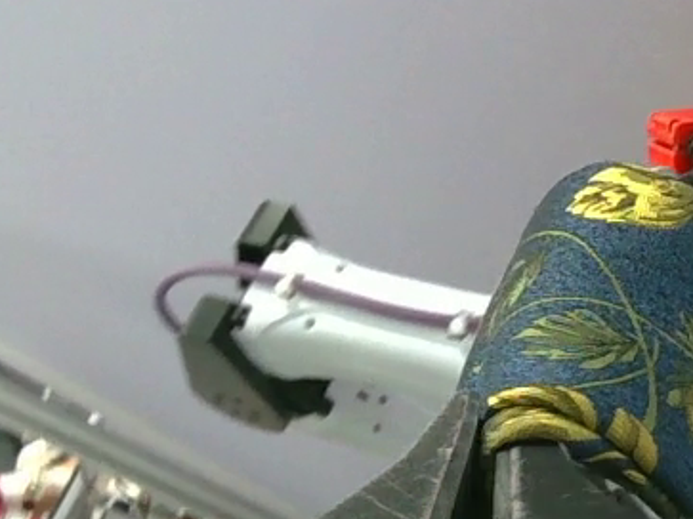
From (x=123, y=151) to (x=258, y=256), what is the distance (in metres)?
0.384

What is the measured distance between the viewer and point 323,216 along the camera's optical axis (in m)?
0.838

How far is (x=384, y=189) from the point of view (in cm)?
83.7

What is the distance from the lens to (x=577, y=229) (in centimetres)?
16.0

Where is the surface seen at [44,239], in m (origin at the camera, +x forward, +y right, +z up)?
(0.821, -0.263, 0.016)

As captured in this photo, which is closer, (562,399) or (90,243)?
(562,399)

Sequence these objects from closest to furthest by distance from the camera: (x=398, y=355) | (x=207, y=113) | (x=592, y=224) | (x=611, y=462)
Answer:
(x=611, y=462), (x=592, y=224), (x=398, y=355), (x=207, y=113)

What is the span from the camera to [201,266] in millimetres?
838

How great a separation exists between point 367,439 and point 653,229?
1.271ft

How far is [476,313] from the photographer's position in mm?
397

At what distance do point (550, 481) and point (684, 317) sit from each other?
6.4 centimetres

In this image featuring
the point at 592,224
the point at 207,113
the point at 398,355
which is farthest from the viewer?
the point at 207,113

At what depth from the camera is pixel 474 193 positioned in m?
0.846

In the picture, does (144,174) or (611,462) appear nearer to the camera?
(611,462)

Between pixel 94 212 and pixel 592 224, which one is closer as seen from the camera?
pixel 592 224

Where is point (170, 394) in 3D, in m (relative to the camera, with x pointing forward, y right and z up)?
(0.871, -0.168, -0.135)

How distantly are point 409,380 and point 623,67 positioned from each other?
55.1cm

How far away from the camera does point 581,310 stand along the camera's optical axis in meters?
0.142

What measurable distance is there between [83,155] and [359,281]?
1.479ft

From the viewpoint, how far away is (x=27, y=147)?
80.0 cm

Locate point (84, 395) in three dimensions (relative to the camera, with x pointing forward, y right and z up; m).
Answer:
(0.855, -0.243, -0.132)

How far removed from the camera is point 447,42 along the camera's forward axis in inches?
31.72

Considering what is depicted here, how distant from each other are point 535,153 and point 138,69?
377mm
